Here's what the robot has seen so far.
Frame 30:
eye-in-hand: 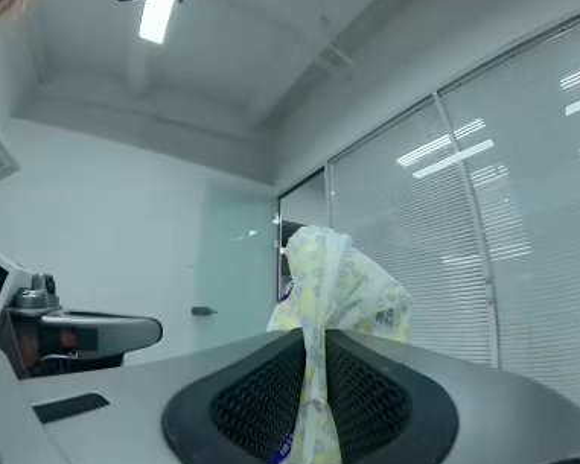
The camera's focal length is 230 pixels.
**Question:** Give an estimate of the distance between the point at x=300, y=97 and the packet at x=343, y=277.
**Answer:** 2.99 m

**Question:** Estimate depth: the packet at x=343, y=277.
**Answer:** 0.11 m

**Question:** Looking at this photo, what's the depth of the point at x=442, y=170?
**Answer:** 1.14 m

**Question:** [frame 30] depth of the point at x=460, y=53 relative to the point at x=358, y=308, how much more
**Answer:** 0.88 m

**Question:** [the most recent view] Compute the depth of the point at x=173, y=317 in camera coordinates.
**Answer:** 1.94 m

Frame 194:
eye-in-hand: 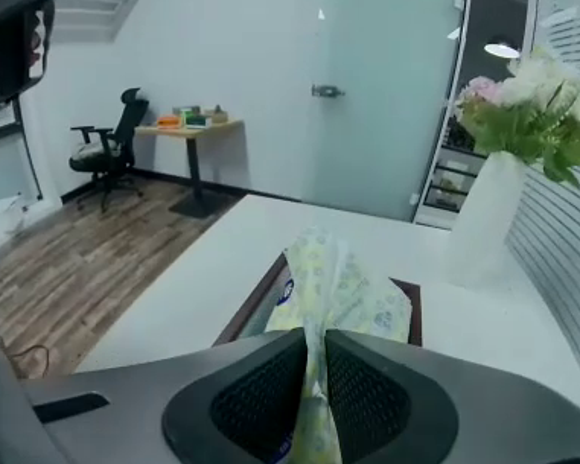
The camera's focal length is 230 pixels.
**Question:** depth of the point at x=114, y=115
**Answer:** 2.06 m

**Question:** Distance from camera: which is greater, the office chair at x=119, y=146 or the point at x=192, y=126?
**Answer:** The office chair at x=119, y=146

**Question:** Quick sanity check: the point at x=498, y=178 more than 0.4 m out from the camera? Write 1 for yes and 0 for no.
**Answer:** 0

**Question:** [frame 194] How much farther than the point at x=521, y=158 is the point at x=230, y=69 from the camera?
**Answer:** 1.35 m

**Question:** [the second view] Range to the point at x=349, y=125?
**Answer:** 1.48 m

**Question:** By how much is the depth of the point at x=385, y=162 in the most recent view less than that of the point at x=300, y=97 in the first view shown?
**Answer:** 1.04 m

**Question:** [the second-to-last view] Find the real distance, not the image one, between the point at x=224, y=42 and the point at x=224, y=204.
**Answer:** 1.69 m

